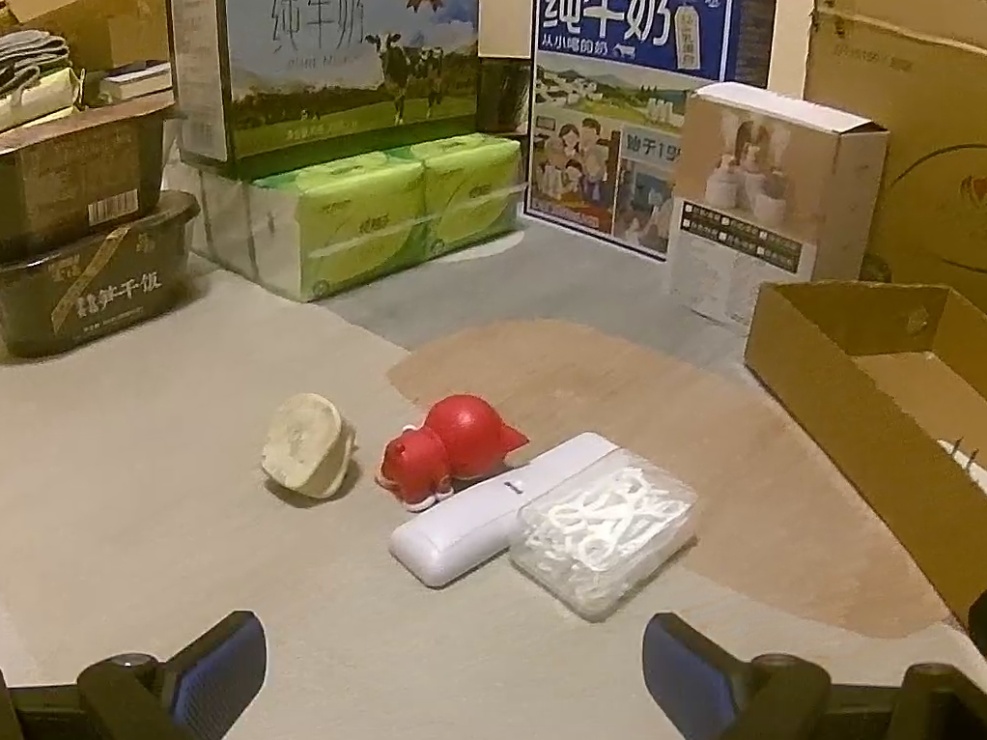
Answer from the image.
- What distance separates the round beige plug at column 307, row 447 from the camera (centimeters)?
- approximately 35.7 centimeters
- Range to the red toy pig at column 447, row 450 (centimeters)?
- approximately 36.1 centimeters
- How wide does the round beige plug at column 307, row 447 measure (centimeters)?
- approximately 4.9 centimeters
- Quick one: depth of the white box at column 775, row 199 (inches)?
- approximately 18.3 inches
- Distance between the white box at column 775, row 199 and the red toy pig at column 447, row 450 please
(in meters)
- approximately 0.316 meters
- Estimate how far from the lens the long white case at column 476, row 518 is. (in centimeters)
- approximately 33.5 centimeters
